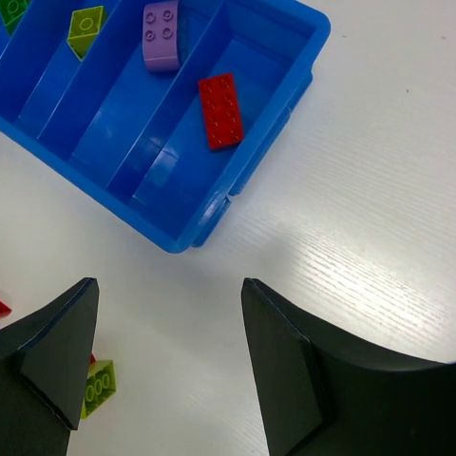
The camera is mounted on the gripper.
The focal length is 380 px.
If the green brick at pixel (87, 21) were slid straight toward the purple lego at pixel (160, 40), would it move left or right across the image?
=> right
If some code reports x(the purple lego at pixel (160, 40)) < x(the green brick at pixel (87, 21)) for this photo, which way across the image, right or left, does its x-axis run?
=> left
